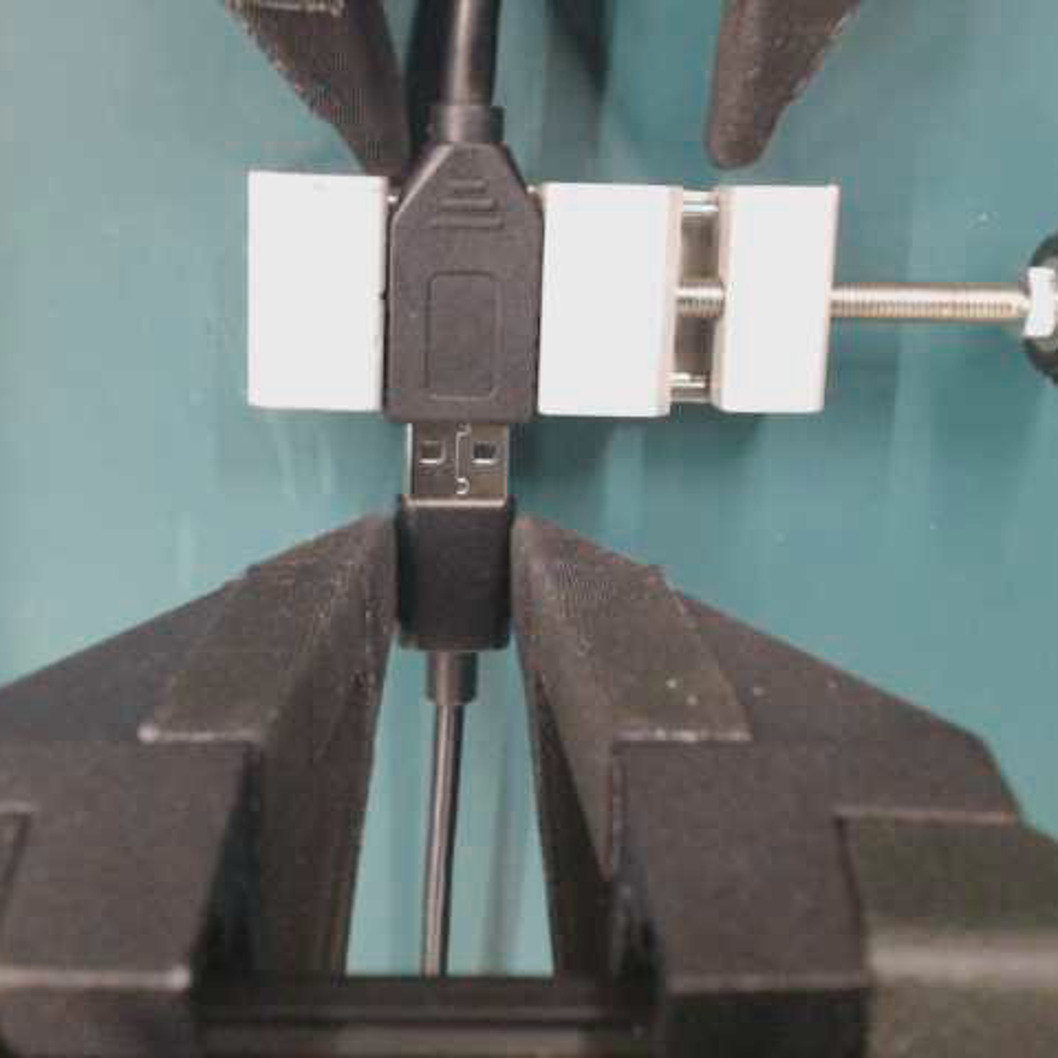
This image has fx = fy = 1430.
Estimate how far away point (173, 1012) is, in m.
0.06
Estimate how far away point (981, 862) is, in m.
0.07
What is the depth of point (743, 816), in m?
0.08
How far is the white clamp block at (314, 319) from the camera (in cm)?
17.0
